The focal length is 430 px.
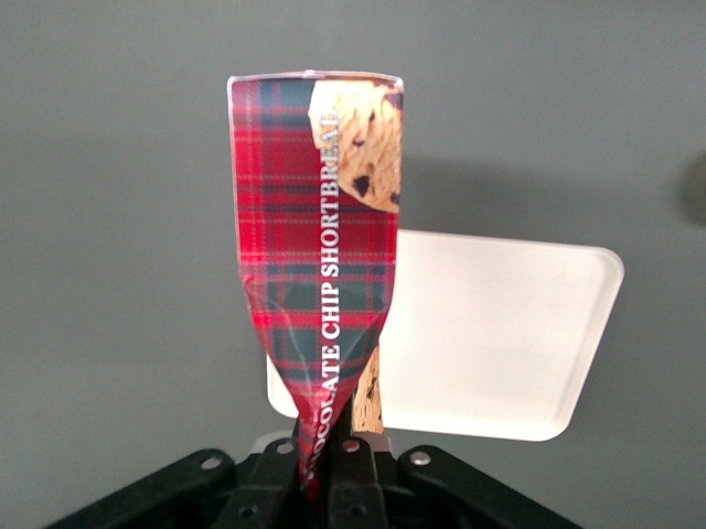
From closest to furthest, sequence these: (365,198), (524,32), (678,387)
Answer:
(365,198) → (524,32) → (678,387)

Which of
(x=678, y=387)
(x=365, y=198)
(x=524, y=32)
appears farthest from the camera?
(x=678, y=387)

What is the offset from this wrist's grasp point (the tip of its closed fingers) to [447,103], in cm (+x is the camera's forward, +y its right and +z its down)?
(16.4, 8.2, -18.1)

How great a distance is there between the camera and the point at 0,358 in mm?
454

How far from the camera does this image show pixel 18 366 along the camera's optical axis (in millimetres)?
457

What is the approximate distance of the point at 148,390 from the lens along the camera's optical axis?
0.460 meters

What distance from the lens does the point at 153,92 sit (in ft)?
1.089

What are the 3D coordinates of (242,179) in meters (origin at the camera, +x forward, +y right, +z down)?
(0.093, -0.025, -0.020)

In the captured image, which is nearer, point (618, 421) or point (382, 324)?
point (382, 324)

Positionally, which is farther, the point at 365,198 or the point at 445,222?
the point at 445,222

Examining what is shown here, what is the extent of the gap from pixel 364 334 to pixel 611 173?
1.089 ft

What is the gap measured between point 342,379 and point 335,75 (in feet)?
0.223

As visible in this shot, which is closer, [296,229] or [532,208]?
[296,229]

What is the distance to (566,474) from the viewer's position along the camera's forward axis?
1.576 ft

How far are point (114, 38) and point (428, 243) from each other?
0.293 meters

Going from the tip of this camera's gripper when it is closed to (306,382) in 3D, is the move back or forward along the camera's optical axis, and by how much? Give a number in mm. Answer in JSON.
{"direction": "back", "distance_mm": 61}

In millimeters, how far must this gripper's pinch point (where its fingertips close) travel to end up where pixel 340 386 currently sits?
66

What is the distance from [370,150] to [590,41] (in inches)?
12.08

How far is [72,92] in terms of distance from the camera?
13.22 inches

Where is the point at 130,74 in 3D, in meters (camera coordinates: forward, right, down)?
(0.328, -0.174, -0.151)

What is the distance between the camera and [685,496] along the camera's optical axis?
483 millimetres

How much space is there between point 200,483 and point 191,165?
306 millimetres

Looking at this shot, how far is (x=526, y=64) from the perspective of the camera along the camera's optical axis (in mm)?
315

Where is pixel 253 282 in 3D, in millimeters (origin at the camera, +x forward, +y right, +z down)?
(98, -24, 3)

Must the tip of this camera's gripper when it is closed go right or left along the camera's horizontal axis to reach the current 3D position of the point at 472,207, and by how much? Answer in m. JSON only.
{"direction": "right", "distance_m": 0.111}

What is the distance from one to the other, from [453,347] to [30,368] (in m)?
0.450

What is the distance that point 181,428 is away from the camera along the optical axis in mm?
479
